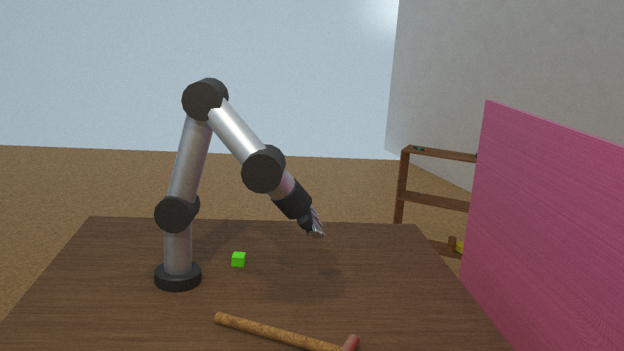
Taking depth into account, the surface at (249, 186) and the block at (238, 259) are 0.37 m apart.
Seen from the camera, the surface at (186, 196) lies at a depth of 1.25 m.
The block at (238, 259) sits 1.43 m from the camera.
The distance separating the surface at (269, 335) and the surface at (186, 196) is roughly 0.37 m.
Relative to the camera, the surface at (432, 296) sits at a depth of 1.35 m.
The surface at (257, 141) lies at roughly 1.16 m from the camera.
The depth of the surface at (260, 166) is 1.12 m.
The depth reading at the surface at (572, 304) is 1.26 m.
